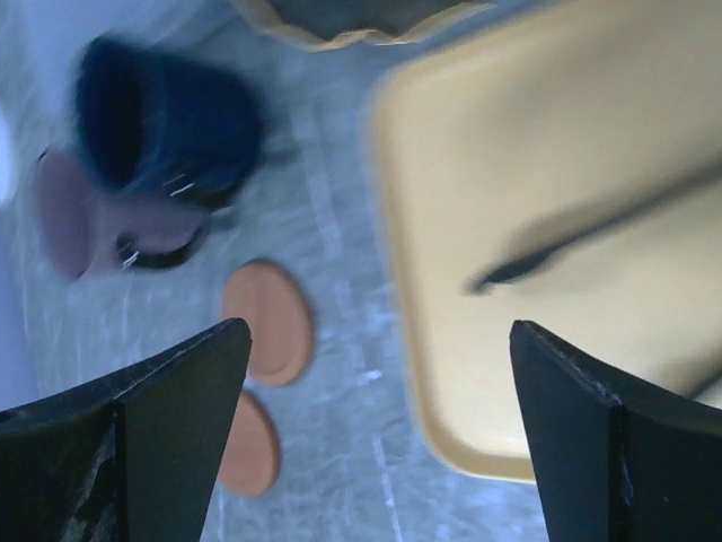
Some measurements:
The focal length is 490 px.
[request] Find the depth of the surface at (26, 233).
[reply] About 581 mm
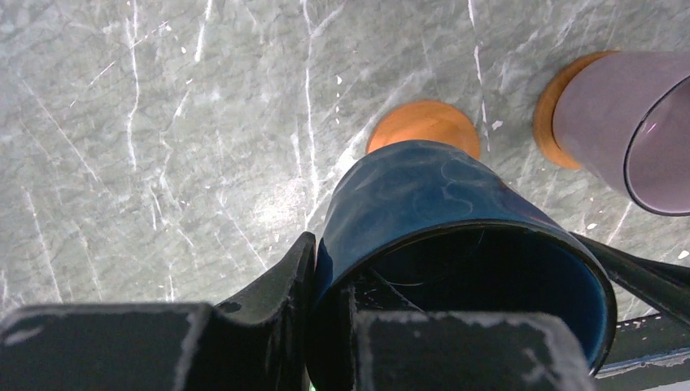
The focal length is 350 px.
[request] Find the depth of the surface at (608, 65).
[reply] About 226 mm
